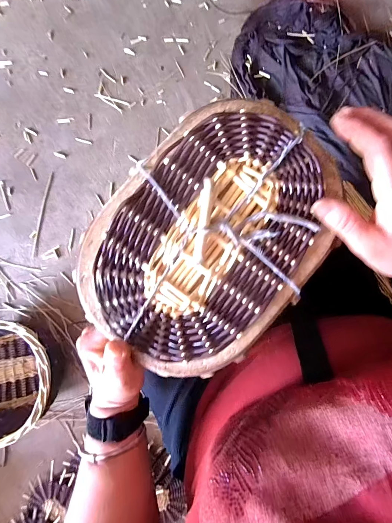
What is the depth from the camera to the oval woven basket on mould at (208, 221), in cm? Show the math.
Edge pixels: (309, 132), (111, 338)
Actual size across the line of sight ~ 28.9 cm
Size in the image = sqrt((309 - 111)**2 + (338 - 132)**2) = 286 px
Focal length ~ 270 px
Distance from the camera = focal length * actual size / size in the image = 270 * 28.9 / 286 = 27.3 cm
